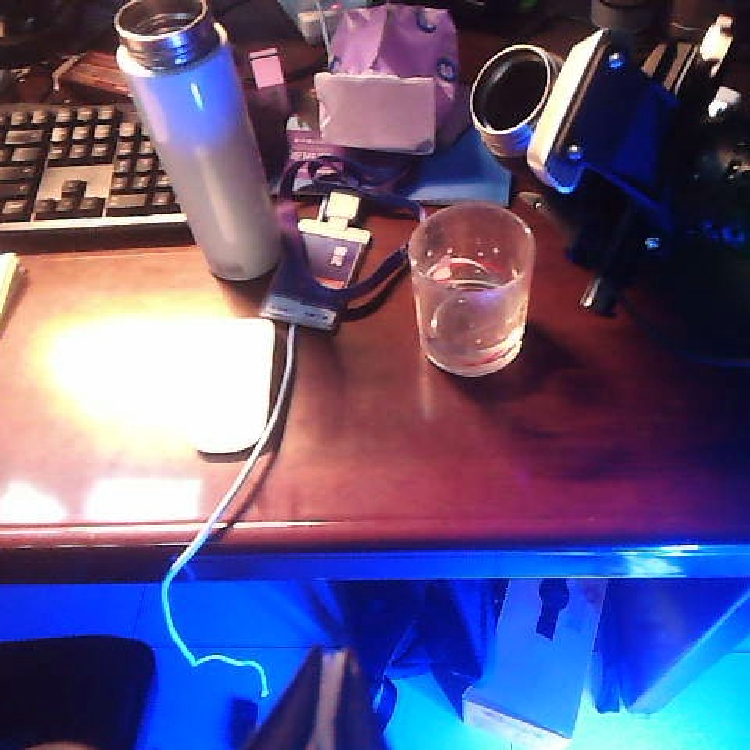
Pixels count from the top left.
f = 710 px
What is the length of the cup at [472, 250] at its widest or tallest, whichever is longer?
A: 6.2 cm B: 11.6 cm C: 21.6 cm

B

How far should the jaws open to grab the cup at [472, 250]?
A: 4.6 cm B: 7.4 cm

B

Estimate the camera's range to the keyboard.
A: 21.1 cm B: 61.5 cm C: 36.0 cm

B

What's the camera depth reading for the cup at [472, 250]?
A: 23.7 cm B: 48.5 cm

B

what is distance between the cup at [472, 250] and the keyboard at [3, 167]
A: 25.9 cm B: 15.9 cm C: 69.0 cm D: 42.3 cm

D

